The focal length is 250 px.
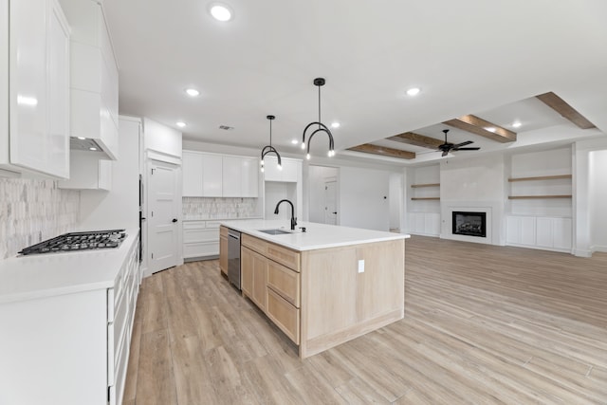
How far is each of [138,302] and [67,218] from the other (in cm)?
122

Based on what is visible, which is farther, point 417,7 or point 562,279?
point 562,279

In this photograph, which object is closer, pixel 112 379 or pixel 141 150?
pixel 112 379

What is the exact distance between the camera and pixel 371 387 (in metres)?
1.68

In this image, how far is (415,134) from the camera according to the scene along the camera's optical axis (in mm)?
5977

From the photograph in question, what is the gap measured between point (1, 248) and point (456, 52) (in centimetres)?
376

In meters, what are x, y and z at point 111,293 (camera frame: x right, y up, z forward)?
(-0.94, -0.45, 1.24)

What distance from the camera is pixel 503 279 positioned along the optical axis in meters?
3.92

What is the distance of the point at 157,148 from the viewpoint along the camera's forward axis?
4.27m

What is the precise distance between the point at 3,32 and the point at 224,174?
14.8 feet

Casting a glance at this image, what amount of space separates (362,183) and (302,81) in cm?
570

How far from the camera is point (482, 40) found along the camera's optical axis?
216 centimetres

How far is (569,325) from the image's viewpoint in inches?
97.1

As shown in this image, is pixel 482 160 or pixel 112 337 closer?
pixel 112 337

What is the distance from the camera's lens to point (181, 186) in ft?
15.8

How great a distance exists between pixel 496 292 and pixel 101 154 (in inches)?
191

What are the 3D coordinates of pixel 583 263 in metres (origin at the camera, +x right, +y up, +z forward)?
(5.42, -1.17, 4.90)

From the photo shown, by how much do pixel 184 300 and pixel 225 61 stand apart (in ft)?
9.10

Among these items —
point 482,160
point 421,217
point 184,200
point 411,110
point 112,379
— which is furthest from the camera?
point 421,217

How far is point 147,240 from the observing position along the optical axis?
13.3ft

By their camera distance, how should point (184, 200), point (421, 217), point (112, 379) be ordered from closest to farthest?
point (112, 379) < point (184, 200) < point (421, 217)

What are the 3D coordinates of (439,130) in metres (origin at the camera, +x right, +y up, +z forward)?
(3.02, 1.60, 5.61)

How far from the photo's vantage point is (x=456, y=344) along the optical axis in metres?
2.17
